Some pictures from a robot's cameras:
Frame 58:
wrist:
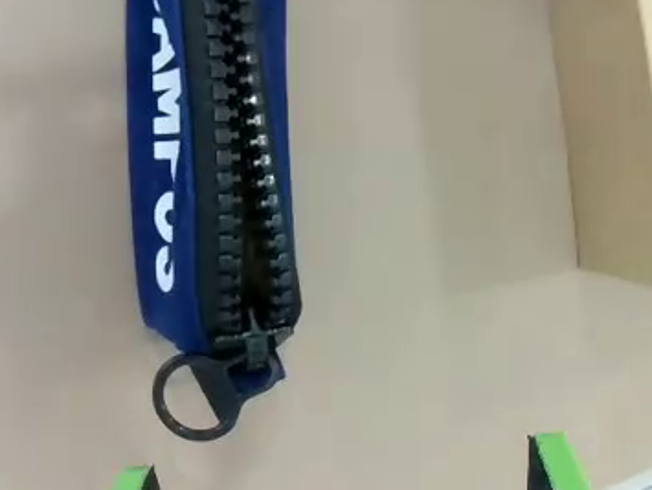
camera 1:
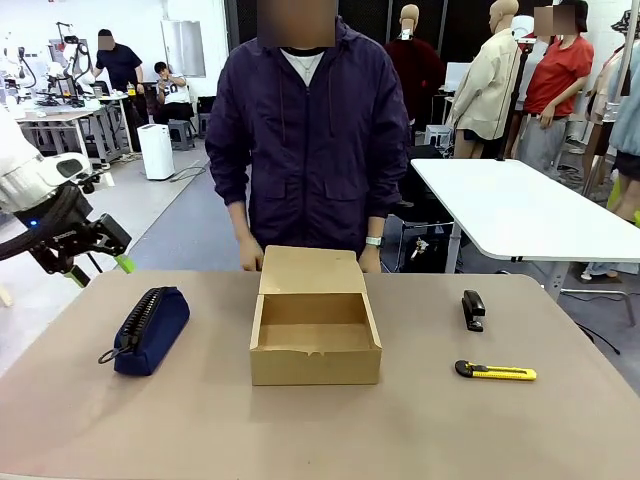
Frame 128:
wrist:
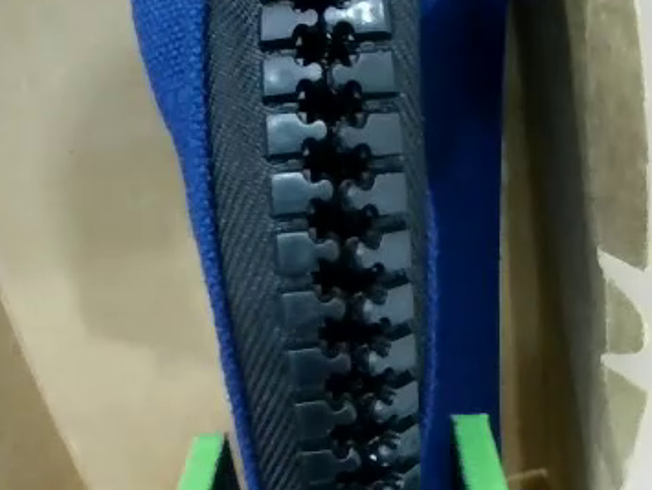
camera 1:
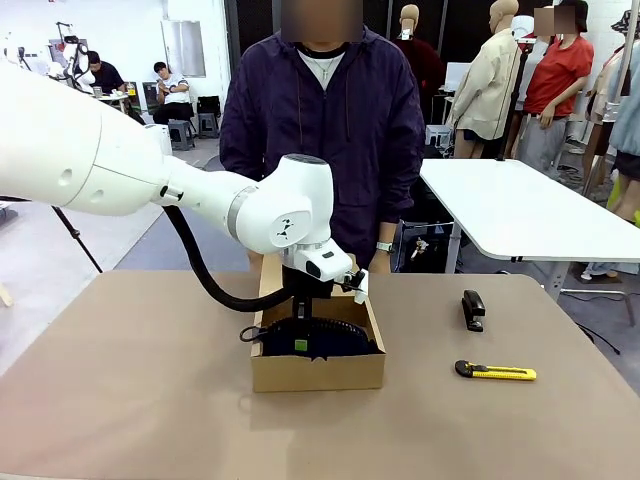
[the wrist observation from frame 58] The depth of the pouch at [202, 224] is 9.6 in.
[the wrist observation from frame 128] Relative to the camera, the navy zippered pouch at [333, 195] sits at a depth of 3.5 in.
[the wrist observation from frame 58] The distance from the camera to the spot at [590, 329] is 17.1 in.
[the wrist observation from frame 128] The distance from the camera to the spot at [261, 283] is 3.7 in.
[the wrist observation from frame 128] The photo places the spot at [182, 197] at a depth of 7.9 in.
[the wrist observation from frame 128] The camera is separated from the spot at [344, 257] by 3.6 in.
